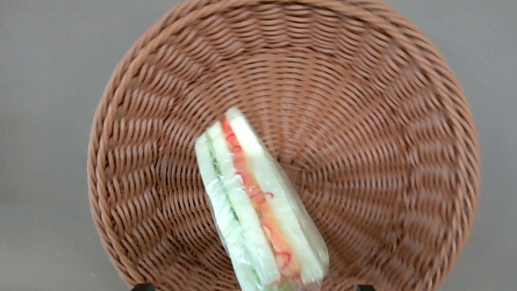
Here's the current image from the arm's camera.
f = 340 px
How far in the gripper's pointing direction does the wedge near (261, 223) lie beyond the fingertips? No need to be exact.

Roughly 2in

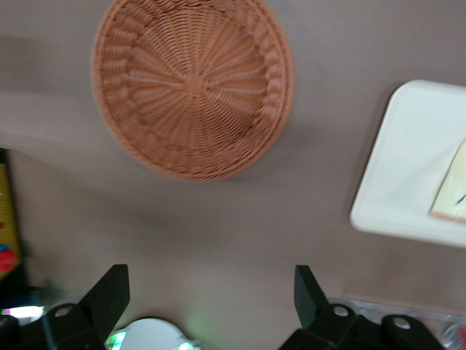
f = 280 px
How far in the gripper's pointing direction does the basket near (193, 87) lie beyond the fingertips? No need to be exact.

Roughly 12in

